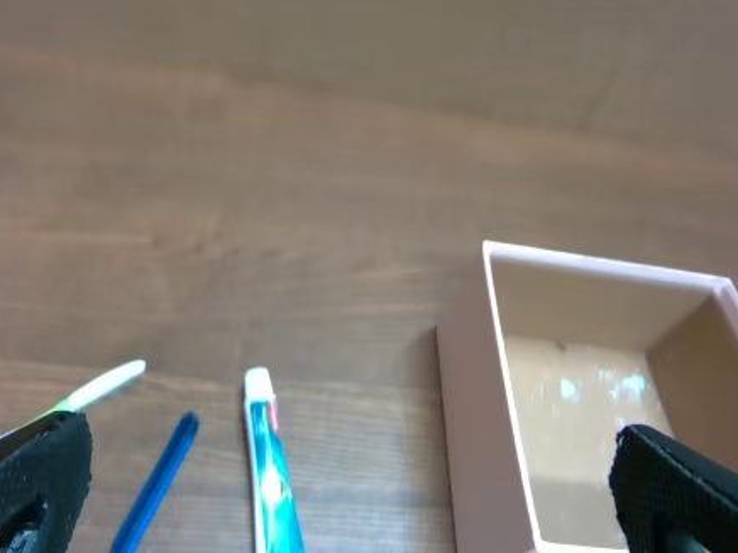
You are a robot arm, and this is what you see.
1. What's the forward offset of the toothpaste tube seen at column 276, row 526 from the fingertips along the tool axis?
0.137 meters.
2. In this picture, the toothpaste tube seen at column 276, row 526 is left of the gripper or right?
Left.
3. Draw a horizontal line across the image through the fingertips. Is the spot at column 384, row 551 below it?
Yes.
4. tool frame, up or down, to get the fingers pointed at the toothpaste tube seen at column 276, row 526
Down.
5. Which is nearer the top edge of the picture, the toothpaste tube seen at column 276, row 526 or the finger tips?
The finger tips.
